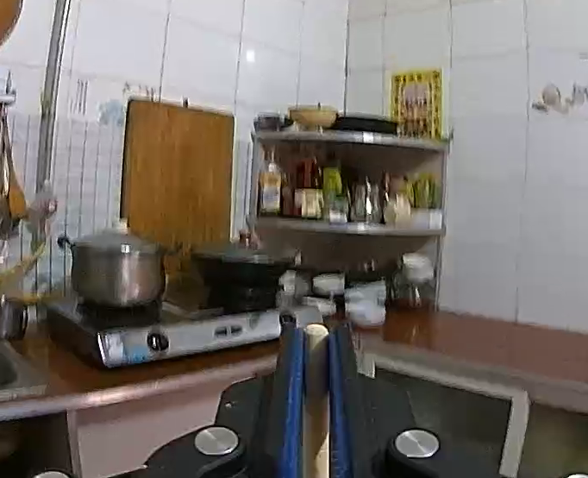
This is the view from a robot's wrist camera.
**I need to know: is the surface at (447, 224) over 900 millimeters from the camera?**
yes

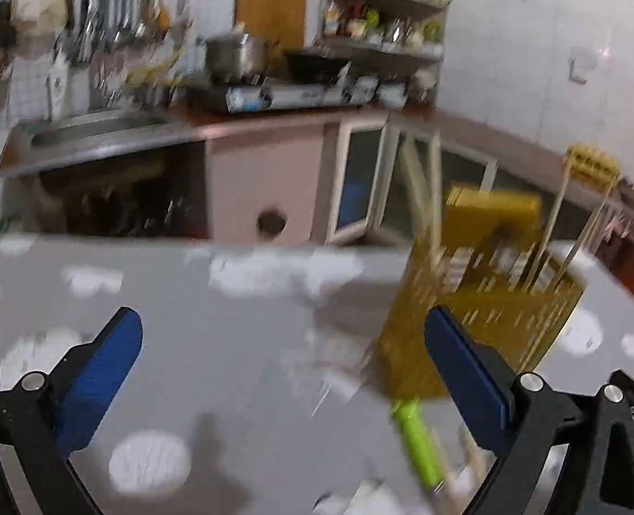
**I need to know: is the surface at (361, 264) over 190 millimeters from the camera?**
yes

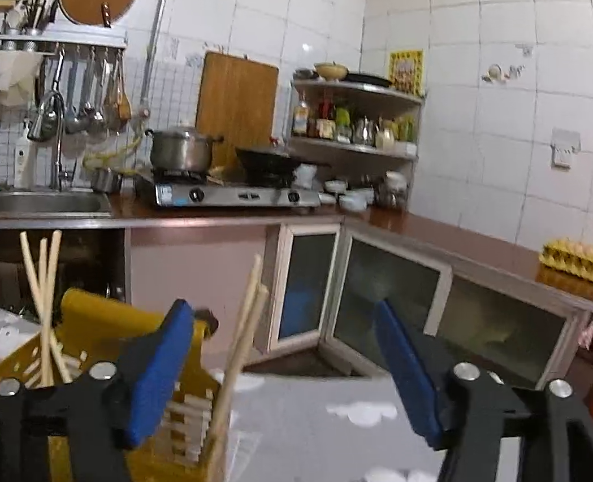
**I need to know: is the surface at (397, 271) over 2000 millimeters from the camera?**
no

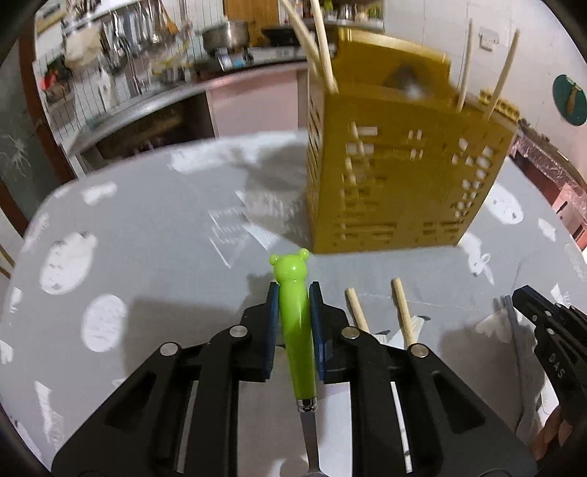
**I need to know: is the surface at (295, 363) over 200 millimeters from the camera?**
no

